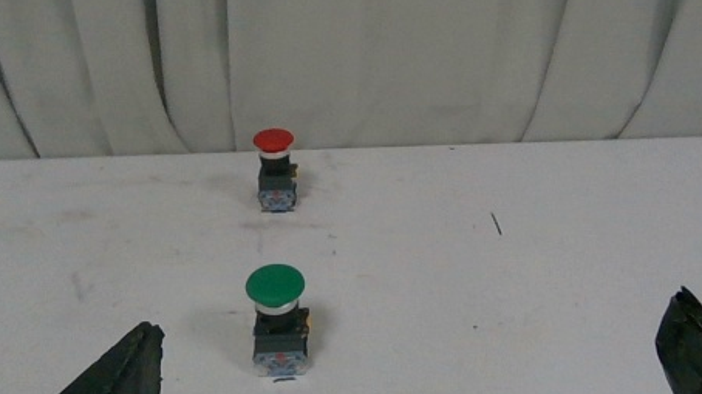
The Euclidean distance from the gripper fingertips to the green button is 12.1 inches.
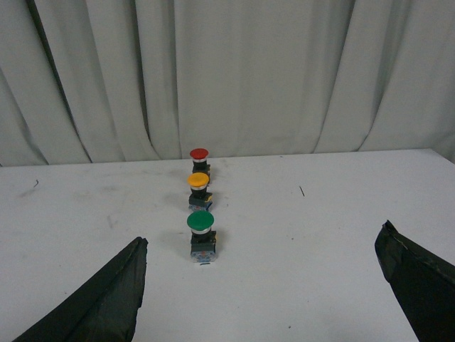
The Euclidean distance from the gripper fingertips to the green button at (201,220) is 12.1 inches.
